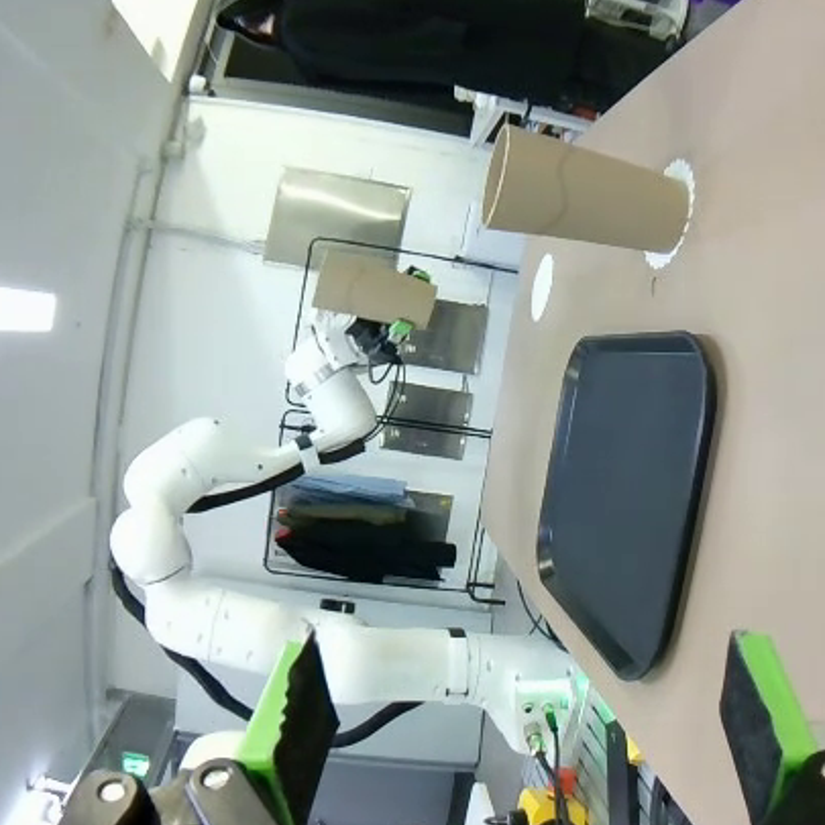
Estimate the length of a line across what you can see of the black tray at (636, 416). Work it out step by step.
Real size ~ 26.3 cm
Opposite edges: (596, 647), (650, 334)
Size in pixels = sqrt((650 - 596)**2 + (647 - 334)**2) = 318 px
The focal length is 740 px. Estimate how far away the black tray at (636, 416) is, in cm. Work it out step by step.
Distance from the camera = focal length * real size / size in pixels = 740 * 26.3 / 318 = 61.2 cm
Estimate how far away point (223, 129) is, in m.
4.065
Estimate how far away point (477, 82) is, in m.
2.264
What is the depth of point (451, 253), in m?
4.334
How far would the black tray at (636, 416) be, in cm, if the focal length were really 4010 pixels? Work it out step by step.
Distance from the camera = focal length * real size / size in pixels = 4010 * 26.3 / 318 = 331.6 cm
